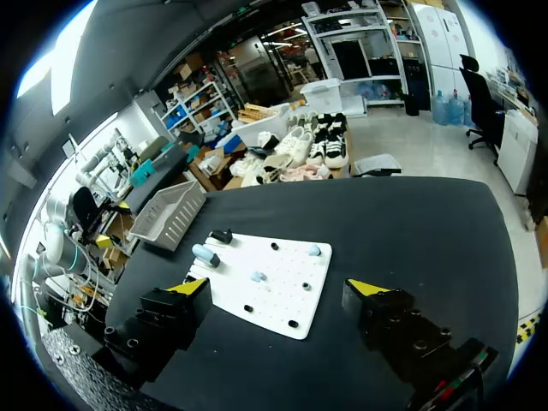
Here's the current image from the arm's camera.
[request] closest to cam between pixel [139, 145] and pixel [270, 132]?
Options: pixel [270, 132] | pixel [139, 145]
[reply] pixel [270, 132]
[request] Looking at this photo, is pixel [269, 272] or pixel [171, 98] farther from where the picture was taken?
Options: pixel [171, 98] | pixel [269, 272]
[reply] pixel [171, 98]
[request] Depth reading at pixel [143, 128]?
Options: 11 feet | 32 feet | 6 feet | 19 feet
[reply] 11 feet
